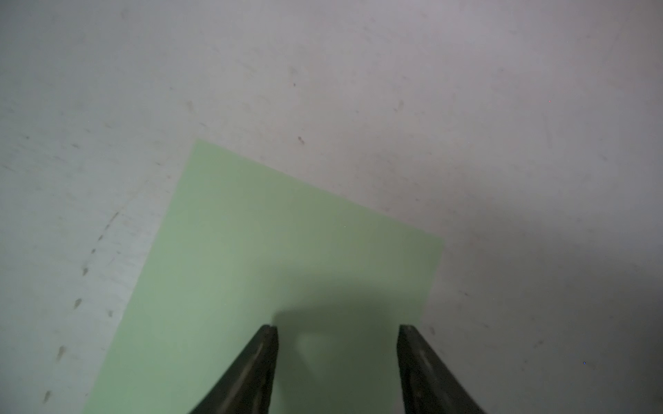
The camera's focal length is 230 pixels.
[request] How far does the camera sit from the spot at column 130, row 283?
a: 34 millimeters
b: 20 millimeters
c: 95 millimeters
d: 57 millimeters
[reply] c
[request] What's the straight distance from the spot at column 157, row 220 over to the square paper located at column 287, row 251?
a: 32 millimeters
b: 56 millimeters
c: 168 millimeters
d: 97 millimeters
[reply] b
[request] Compute the depth of the spot at column 157, row 220 in camera coordinates.
a: 214 millimeters
b: 98 millimeters
c: 469 millimeters
d: 1025 millimeters
[reply] b
[request] Along the viewing direction, how far away is the spot at column 519, row 223?
a: 111 millimeters
b: 156 millimeters
c: 218 millimeters
[reply] a
[request] How far off is the spot at column 145, row 151 from the spot at column 323, row 171?
a: 41 millimeters
b: 76 millimeters
[reply] b
[request] How far from the camera would you say the square paper located at column 287, row 251 is?
a: 102 millimeters
b: 277 millimeters
c: 168 millimeters
[reply] a
